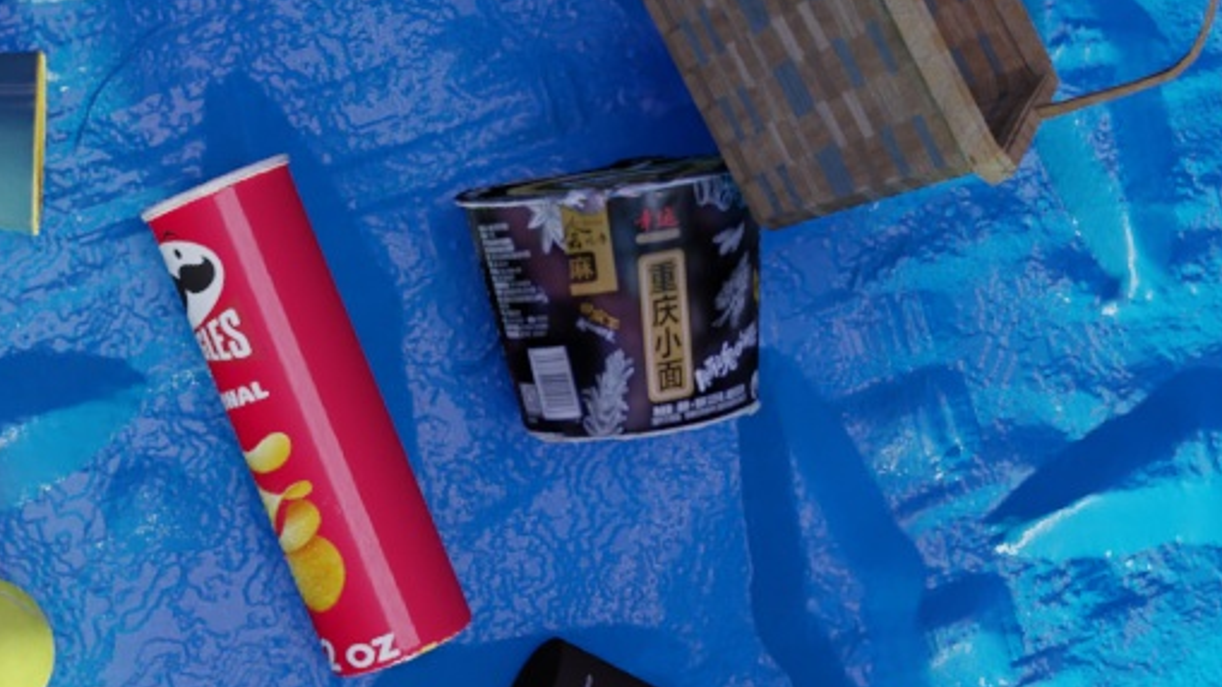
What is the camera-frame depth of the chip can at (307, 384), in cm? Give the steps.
Edge pixels: (211, 180), (409, 661)
Real size across the line of sight ≈ 22.8 cm
Apparent size = √((409 - 211)² + (661 - 180)²) = 520 px
Focal length ≈ 2200 px
Depth = focal length × real size / apparent size = 2200 × 22.8 / 520 = 96.5 cm
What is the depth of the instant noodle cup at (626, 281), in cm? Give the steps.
Edge pixels: (472, 235), (760, 237)
Real size across the line of sight ≈ 12.6 cm
Apparent size = √((760 - 472)² + (237 - 235)²) = 288 px
Depth = focal length × real size / apparent size = 2200 × 12.6 / 288 = 96.2 cm
